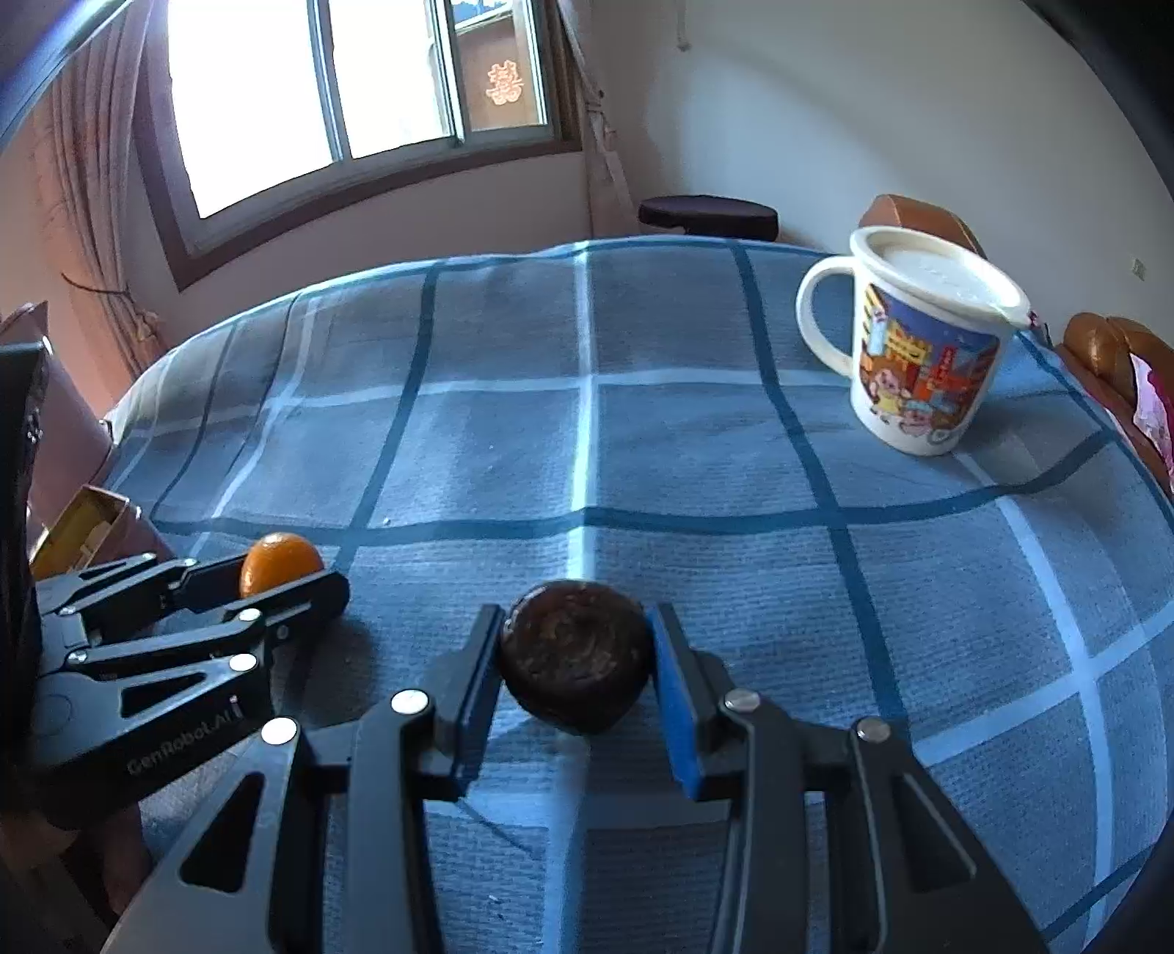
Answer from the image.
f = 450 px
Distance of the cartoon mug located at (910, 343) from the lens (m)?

0.144 m

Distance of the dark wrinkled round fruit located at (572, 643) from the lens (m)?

0.102 m

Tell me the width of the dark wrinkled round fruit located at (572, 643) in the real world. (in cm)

3.7 cm

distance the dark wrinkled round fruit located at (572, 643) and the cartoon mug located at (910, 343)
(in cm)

18.3 cm

